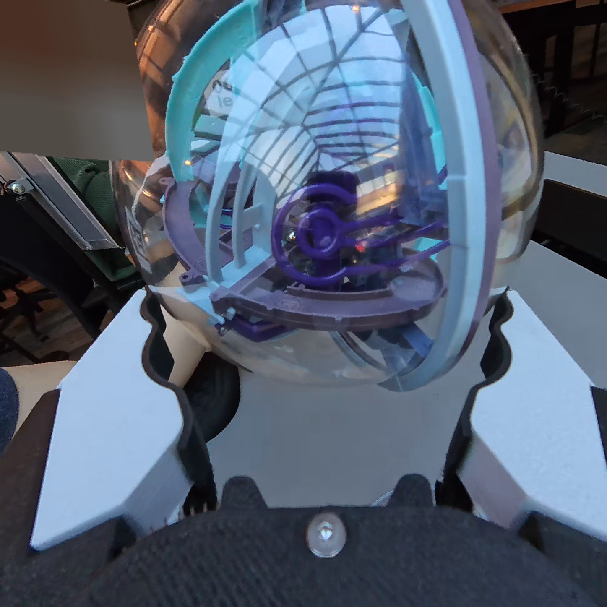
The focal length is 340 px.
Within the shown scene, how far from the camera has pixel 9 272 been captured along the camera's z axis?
2323 mm

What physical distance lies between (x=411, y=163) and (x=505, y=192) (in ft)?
0.098

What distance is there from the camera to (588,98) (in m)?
2.117

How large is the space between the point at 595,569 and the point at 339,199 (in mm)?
85

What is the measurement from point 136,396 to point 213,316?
0.034m

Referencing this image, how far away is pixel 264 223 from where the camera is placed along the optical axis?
9.5 cm

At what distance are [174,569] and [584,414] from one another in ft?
0.267

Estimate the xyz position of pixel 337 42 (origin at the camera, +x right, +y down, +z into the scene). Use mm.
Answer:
(9, -64, 82)

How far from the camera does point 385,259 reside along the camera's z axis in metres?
0.089

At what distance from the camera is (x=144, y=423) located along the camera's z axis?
7.5 cm

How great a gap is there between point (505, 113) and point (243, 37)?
0.073 m

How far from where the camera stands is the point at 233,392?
390 mm

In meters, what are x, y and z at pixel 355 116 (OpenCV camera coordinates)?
(0.013, -0.047, 0.083)

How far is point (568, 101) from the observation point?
5.559 feet

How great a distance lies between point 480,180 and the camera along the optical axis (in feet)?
0.232

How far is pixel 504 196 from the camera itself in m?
0.088

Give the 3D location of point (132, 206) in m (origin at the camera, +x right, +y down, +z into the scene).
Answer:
(-0.054, -0.031, 0.114)

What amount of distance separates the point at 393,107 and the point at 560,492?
0.087m
